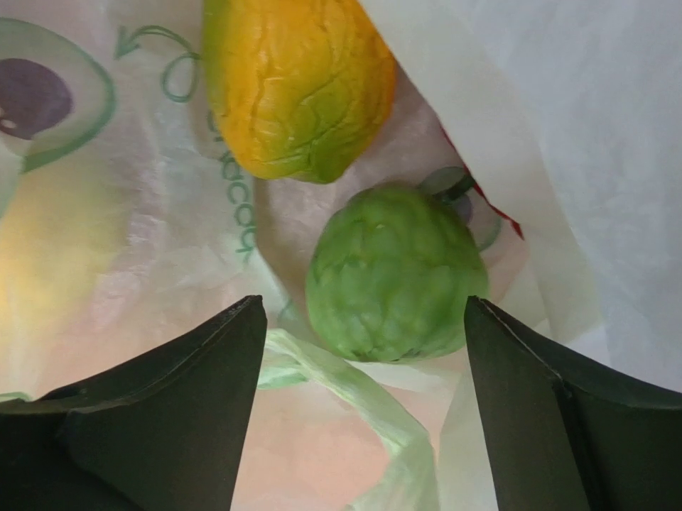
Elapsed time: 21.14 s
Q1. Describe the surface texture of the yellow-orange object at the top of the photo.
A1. Its surface is bumpy and wrinkled, with raised, vein-like ridges.

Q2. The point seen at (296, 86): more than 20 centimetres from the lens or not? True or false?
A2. False

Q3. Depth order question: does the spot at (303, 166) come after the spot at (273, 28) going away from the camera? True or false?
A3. True

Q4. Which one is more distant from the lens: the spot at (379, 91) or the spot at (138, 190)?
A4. The spot at (138, 190)

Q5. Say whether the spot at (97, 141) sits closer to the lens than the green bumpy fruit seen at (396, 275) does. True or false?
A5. False

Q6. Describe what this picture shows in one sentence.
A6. Two dark gripper fingers reach toward a bumpy green fruit-like object, with a yellow-orange and green one above it, among pale, thin bags or wrapping with printed designs.

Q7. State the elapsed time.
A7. 21.14 s

